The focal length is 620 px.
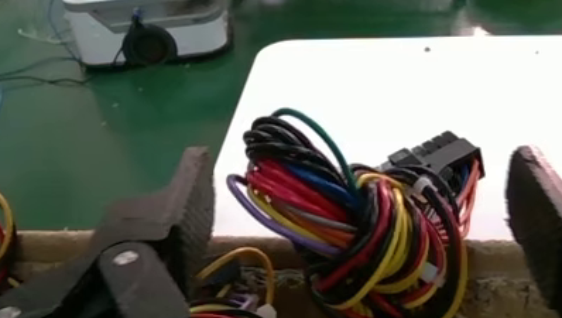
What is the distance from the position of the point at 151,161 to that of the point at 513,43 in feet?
4.501

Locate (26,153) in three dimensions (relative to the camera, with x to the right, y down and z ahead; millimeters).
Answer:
(-852, -20, 2120)

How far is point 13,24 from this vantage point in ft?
9.986

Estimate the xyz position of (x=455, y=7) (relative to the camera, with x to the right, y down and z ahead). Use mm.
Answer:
(762, -659, 2631)

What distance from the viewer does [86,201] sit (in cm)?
187.7

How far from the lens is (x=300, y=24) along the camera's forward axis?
2665mm

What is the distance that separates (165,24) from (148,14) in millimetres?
72

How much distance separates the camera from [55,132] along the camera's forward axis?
7.242 feet

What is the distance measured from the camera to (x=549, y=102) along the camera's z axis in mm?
726

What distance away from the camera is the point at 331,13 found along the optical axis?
2735 mm

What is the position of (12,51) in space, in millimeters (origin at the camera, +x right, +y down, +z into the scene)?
(-1186, -476, 2787)

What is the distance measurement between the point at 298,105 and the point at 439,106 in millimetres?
175

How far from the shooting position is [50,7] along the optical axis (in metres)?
3.147

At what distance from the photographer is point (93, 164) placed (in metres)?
2.024

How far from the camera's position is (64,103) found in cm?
235.9

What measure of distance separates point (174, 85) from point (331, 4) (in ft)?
2.853

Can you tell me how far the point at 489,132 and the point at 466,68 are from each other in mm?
146
